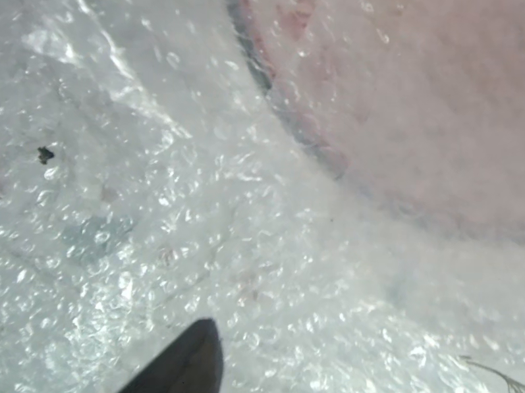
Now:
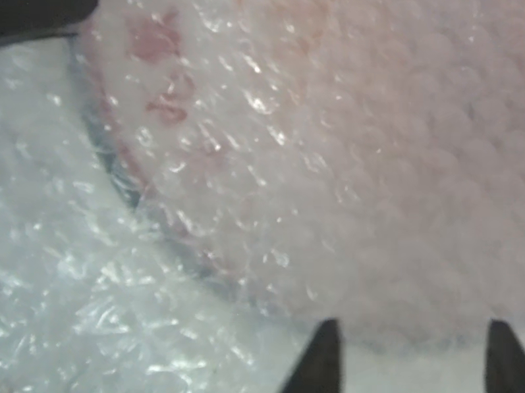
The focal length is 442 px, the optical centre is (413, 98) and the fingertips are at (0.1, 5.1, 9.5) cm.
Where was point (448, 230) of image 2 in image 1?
out of view
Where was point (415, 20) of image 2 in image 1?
out of view
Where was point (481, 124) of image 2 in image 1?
out of view
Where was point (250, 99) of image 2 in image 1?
[362, 2]
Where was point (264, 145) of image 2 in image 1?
[372, 43]
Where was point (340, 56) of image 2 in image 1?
out of view
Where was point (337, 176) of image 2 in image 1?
[433, 73]
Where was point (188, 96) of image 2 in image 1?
out of view
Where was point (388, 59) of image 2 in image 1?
out of view
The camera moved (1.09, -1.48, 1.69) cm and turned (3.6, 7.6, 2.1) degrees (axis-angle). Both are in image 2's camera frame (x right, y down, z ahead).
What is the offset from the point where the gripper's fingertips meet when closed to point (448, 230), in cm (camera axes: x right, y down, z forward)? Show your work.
Match in image 1: out of view, so can't triangulate
Depth: about 14.0 cm
Right of the camera: about 1.1 cm
Down from the camera: about 3.9 cm
Offset = (right, down, depth) - fingertips = (1.1, 3.9, 14.0) - (0.1, 5.1, 9.5) = (1.0, -1.2, 4.5) cm
Would the fingertips close on that exact spot? no
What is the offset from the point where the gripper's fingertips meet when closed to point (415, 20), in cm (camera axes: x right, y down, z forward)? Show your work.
Match in image 1: out of view, so can't triangulate
Depth: about 13.5 cm
Right of the camera: about 0.1 cm
Down from the camera: about -2.2 cm
Offset = (right, down, depth) - fingertips = (0.1, -2.2, 13.5) - (0.1, 5.1, 9.5) = (0.0, -7.3, 4.0) cm
Would the fingertips close on that exact spot? no
